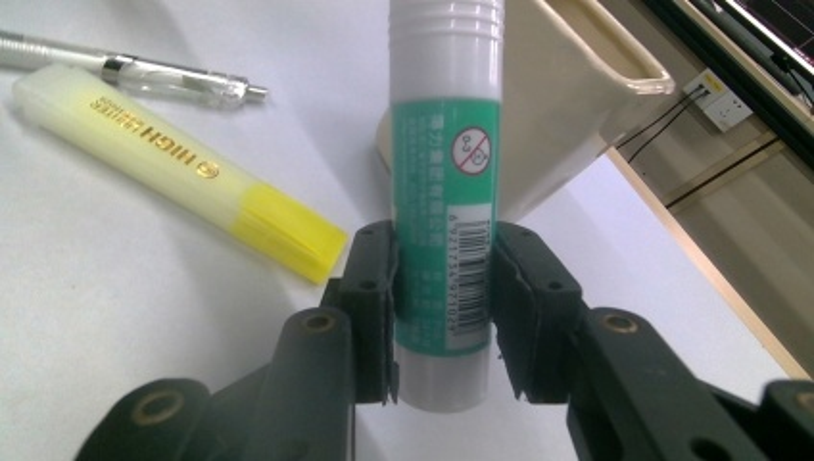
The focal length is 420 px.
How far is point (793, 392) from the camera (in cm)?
5.8
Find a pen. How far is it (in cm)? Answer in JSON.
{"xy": [219, 91], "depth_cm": 18.4}
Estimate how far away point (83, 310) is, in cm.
11.9
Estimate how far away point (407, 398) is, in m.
0.10
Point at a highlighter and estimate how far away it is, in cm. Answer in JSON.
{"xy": [70, 100], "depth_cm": 13.7}
